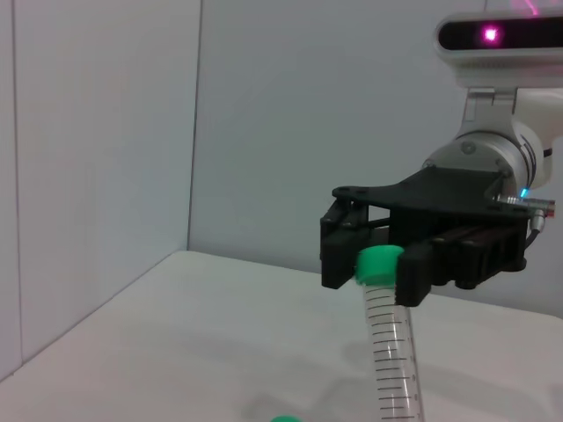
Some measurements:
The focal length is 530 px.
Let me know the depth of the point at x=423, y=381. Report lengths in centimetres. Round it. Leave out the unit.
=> 56
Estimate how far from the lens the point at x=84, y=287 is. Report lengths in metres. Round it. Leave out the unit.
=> 0.60
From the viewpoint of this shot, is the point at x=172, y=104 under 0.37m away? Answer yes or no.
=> no
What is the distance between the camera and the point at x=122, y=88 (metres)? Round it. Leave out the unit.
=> 0.60
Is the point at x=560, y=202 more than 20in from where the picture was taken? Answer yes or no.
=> yes
